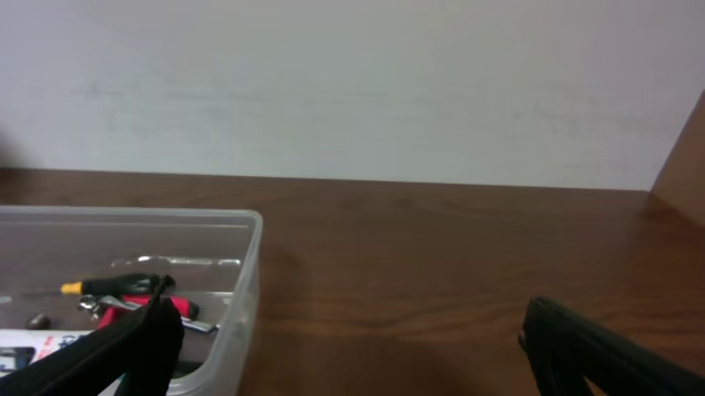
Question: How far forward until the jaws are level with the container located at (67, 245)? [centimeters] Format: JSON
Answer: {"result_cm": 22.4}

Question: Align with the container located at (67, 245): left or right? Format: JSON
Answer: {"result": "left"}

